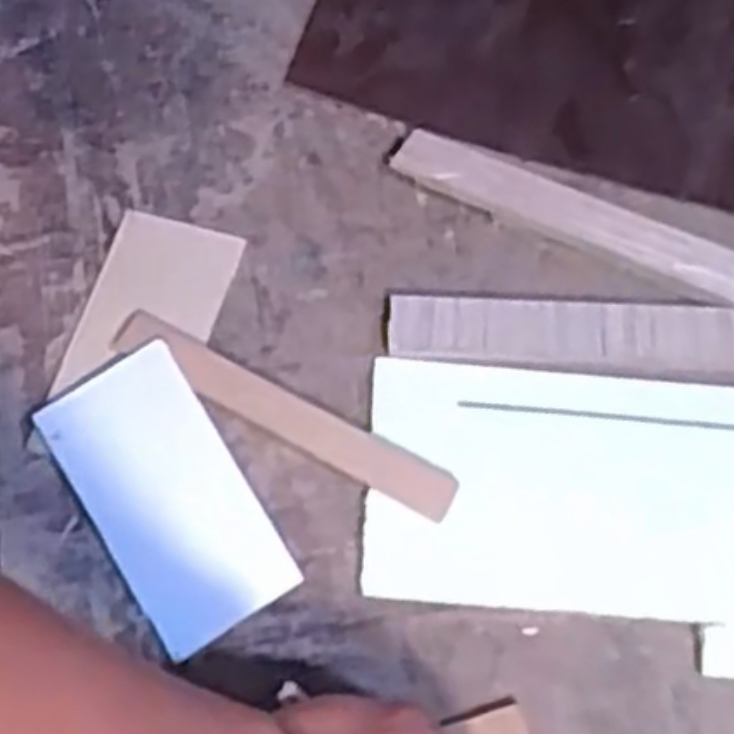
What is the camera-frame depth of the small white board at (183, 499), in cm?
55.9
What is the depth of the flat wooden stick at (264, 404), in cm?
58.1
